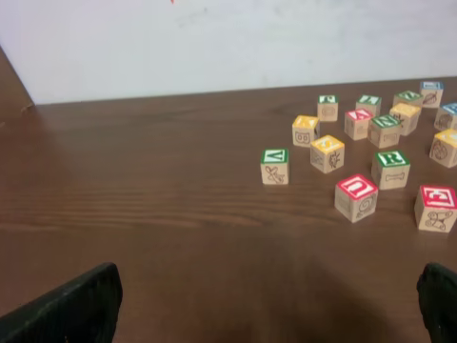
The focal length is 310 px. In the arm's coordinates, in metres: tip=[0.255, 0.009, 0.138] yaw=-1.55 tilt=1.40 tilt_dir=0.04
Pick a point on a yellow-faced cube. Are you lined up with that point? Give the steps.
Yellow-faced cube: pixel (451, 143)
Going straight down, the gripper lands: below the image
Error right in the image ~ 0.198 m
Error up in the image ~ 0.240 m
Image right, in the arm's axes = (cos(yaw), sin(yaw)) = (cos(-1.55), sin(-1.55)) = (0.021, -1.000)
Image up, in the arm's axes = (-sin(yaw), cos(yaw)) = (1.000, 0.021)
Move = error right * image right + error up * image up = 0.198 * (0.021, -1.000) + 0.240 * (1.000, 0.021) = (0.244, -0.193) m
Target = tip + move = (0.255, 0.009) + (0.244, -0.193) = (0.499, -0.184) m
Length of the move = sqrt(0.244**2 + (-0.193)**2) = 0.311 m
Lined up (within 0.02 m)? 0.311 >= 0.02, so no
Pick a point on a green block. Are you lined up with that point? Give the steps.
Green block: pixel (274, 155)
Going straight down, the gripper lands: below the image
Error right in the image ~ 0.000 m
Error up in the image ~ 0.241 m
Image right, in the arm's axes = (cos(yaw), sin(yaw)) = (cos(-1.55), sin(-1.55)) = (0.021, -1.000)
Image up, in the arm's axes = (-sin(yaw), cos(yaw)) = (1.000, 0.021)
Move = error right * image right + error up * image up = 0.000 * (0.021, -1.000) + 0.241 * (1.000, 0.021) = (0.241, 0.005) m
Target = tip + move = (0.255, 0.009) + (0.241, 0.005) = (0.496, 0.014) m
Length of the move = sqrt(0.241**2 + 0.005**2) = 0.241 m
Lined up (within 0.02 m)? 0.241 >= 0.02, so no
